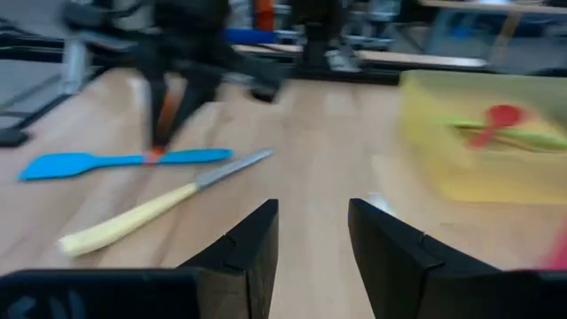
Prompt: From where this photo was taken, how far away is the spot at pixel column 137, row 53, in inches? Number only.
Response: 8.8

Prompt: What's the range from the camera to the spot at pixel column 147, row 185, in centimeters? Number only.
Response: 28.1

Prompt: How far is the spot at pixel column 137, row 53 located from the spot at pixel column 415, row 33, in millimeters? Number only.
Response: 3601

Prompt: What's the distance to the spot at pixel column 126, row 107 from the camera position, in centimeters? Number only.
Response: 39.6

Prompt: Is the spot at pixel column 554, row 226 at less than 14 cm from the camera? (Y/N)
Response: N.

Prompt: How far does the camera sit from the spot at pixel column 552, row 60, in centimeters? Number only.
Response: 282.7

